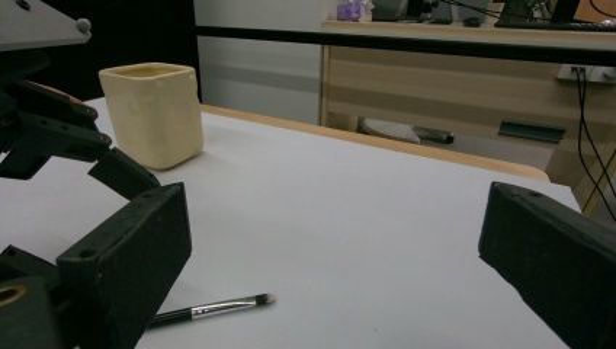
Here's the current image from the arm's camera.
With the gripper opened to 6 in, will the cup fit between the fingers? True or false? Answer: true
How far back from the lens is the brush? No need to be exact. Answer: About 8 in.
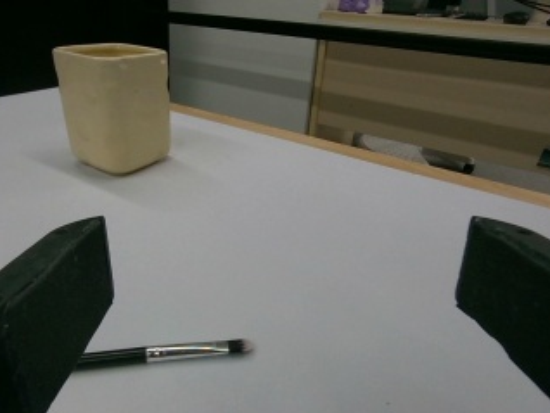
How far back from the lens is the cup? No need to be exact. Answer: About 13 in.
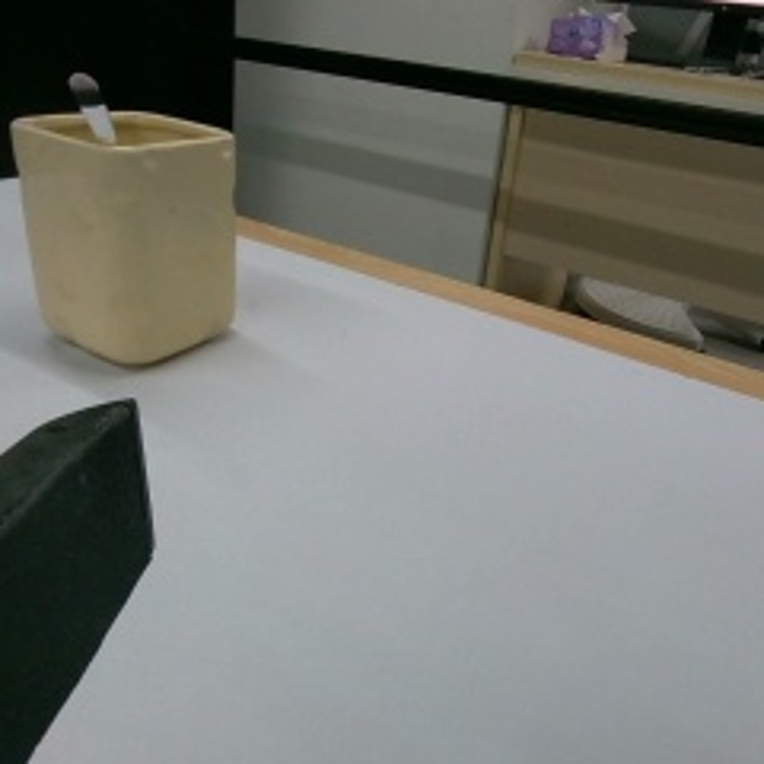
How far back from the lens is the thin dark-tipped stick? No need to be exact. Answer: About 11 in.
